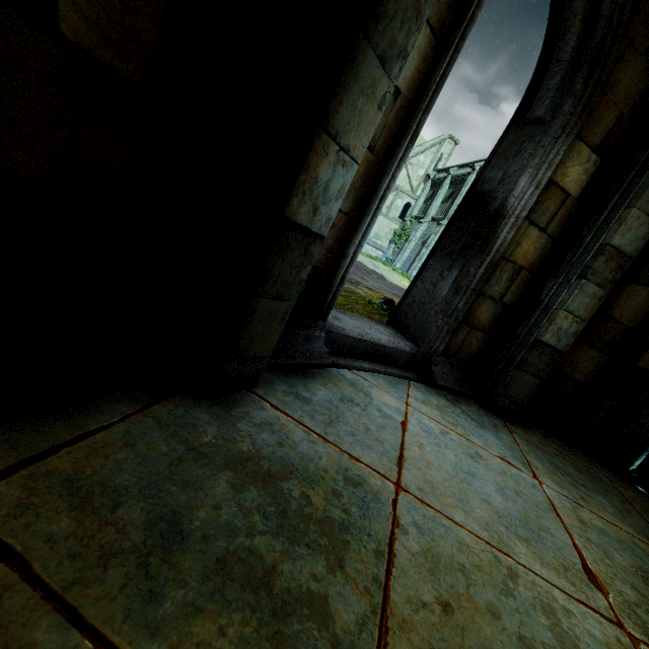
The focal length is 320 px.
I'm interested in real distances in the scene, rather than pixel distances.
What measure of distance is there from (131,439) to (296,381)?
44.0 inches

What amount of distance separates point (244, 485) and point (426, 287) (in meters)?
3.13

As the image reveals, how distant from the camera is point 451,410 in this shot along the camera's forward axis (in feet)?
10.1

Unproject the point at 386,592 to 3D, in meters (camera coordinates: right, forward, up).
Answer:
(0.21, 1.08, -0.90)

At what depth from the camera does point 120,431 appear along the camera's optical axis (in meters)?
1.18

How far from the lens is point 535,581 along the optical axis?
57.5 inches

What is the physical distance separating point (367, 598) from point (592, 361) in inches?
167

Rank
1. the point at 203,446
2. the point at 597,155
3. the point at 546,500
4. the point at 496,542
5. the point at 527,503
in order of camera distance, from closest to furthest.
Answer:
the point at 203,446 → the point at 496,542 → the point at 527,503 → the point at 546,500 → the point at 597,155

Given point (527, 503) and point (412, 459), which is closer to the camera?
point (412, 459)

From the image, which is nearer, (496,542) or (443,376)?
(496,542)

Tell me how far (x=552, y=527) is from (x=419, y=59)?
9.73 feet

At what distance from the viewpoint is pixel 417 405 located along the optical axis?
2.79 meters

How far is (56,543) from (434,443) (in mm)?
2065

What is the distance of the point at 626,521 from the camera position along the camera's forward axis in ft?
8.35

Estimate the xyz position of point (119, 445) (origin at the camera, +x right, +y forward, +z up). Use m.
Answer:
(-0.72, 1.13, -0.42)

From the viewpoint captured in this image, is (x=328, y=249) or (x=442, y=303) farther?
(x=442, y=303)

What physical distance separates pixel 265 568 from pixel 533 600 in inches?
46.8

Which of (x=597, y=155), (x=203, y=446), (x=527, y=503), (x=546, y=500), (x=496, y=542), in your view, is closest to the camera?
(x=203, y=446)

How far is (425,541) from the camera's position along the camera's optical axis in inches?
54.3

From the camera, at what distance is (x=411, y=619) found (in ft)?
3.41

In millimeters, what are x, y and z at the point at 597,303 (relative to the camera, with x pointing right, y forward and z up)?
(2782, 3303, 212)

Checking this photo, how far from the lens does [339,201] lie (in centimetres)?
157

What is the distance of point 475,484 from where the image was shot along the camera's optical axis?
2.01 metres
